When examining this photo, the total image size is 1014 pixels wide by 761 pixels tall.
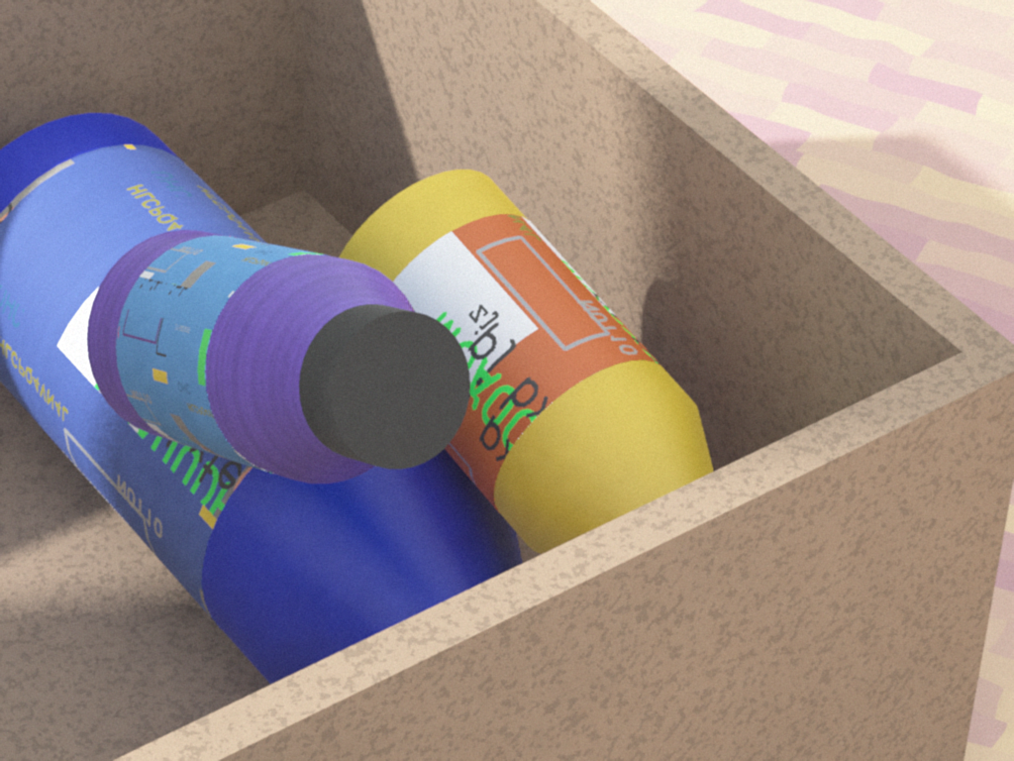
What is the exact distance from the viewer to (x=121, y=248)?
760mm

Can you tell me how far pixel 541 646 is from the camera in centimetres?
61.6

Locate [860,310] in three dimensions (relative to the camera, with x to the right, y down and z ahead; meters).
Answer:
(0.072, -0.014, 0.689)

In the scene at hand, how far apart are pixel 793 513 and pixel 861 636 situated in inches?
2.03

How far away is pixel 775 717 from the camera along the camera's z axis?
0.68m

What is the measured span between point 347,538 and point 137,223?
106 mm

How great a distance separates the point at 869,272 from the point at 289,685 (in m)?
0.16

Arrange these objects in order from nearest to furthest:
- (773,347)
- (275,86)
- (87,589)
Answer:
(773,347), (87,589), (275,86)

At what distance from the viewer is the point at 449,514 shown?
708 mm

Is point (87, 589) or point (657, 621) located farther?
point (87, 589)

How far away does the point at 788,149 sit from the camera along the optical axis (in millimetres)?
910

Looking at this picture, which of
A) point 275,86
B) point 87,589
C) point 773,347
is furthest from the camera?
point 275,86

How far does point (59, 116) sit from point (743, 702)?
0.821 ft

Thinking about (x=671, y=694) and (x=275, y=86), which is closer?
(x=671, y=694)

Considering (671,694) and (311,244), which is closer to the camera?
(671,694)

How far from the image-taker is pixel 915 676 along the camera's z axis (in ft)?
2.31

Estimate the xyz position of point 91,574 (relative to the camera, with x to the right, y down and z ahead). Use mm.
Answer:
(-96, 45, 776)

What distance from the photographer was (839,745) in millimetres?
703

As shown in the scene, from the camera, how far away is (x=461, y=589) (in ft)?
2.30

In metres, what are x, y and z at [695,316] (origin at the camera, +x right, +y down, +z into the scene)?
(0.042, -0.014, 0.744)

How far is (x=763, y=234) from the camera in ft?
2.32

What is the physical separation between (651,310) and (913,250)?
0.14 meters

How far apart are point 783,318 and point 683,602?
0.10m
